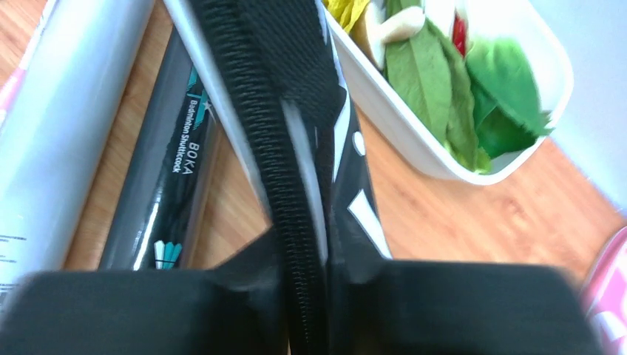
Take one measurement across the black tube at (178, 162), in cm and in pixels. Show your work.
True size ~ 6.0 cm
Endpoints: (135, 149), (208, 171)
Apparent size = sqrt((208 - 135)**2 + (171 - 149)**2) = 76 px
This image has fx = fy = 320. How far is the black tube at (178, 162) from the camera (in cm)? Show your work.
Distance from the camera = focal length * true size / apparent size = 320 * 6.0 / 76 = 25.3 cm
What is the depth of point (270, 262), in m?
0.084
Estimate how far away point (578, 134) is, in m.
0.486
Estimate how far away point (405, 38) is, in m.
0.368
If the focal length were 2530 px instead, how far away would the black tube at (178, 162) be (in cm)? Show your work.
Distance from the camera = focal length * true size / apparent size = 2530 * 6.0 / 76 = 199.7 cm
